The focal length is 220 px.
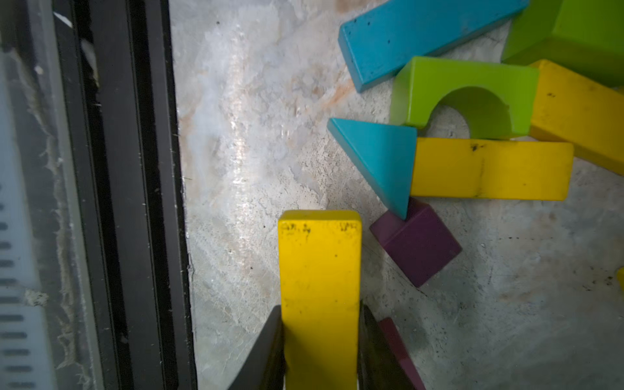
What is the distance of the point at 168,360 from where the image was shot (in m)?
0.149

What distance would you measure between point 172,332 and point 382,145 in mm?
174

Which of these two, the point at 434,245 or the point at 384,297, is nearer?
the point at 434,245

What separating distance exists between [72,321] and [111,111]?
12.7cm

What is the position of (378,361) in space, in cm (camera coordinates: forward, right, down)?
(6.5, 1.8, 4.7)

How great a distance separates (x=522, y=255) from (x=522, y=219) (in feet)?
0.075

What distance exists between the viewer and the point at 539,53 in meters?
0.115

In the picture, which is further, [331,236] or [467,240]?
[467,240]

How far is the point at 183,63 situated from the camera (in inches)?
4.97

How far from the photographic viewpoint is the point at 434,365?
0.153 metres

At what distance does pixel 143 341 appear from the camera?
5.74 inches

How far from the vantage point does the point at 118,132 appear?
0.420 feet

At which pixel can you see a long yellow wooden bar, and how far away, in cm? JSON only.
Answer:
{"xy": [319, 286], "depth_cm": 8.4}

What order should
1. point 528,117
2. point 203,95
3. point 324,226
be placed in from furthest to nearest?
point 203,95, point 528,117, point 324,226

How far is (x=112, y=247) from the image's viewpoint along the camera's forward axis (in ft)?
0.453

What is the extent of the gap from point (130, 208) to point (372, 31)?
0.169 m

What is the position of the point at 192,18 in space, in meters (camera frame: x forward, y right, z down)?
(0.124, -0.070, -0.092)

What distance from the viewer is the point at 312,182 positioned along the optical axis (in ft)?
0.444
